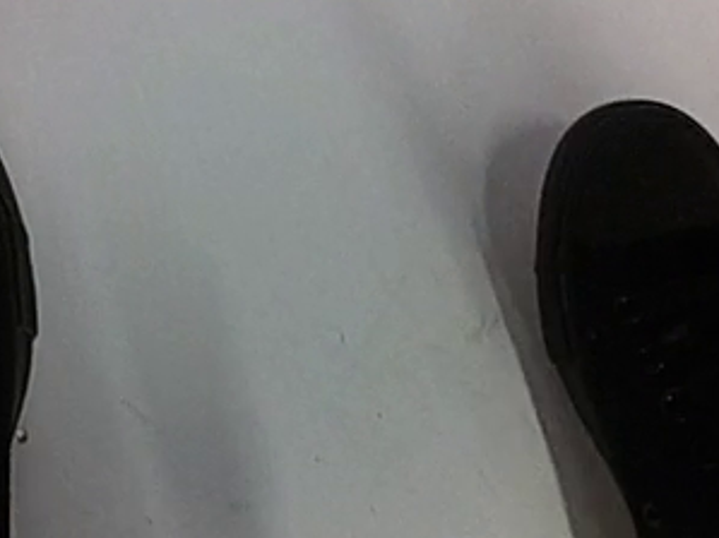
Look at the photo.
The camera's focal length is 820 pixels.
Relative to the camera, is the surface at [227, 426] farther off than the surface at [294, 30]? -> no
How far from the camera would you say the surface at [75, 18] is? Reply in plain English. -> Looks like 29.3 cm.
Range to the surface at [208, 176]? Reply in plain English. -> Looks like 28.1 cm.
